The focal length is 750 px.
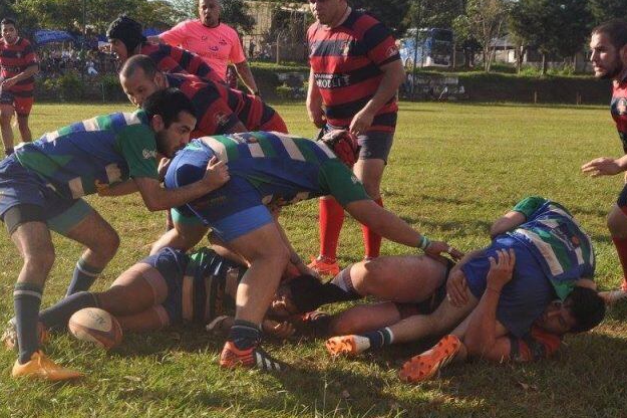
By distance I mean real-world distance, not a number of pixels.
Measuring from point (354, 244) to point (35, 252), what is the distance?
3095 mm

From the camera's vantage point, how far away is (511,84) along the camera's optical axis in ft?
150

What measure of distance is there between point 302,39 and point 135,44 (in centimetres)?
4513

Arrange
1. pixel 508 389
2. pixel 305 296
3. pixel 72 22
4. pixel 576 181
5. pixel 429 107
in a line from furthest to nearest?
pixel 72 22
pixel 429 107
pixel 576 181
pixel 305 296
pixel 508 389

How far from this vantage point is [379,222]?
3.91m

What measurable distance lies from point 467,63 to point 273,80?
65.2ft

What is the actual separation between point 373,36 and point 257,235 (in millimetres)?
2324

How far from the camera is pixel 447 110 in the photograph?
32525 mm

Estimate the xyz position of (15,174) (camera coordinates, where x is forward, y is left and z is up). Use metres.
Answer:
(3.84, 1.52, 0.18)

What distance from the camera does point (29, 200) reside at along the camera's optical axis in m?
3.74

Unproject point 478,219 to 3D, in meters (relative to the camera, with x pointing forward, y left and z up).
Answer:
(7.27, -1.60, -0.10)

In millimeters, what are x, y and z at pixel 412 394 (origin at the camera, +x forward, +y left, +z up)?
(3343, -442, -824)

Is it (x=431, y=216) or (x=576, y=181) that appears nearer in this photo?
(x=431, y=216)

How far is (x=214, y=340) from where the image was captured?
157 inches

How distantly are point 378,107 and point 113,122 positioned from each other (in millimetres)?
2068

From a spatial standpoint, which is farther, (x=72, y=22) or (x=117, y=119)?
(x=72, y=22)

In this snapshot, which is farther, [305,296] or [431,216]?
[431,216]

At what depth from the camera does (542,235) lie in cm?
388

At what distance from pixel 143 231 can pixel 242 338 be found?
3255 millimetres

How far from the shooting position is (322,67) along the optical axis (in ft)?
18.6

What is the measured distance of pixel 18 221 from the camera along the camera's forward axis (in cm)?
369

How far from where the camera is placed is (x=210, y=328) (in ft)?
13.2

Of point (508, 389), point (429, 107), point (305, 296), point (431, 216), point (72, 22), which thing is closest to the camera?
point (508, 389)
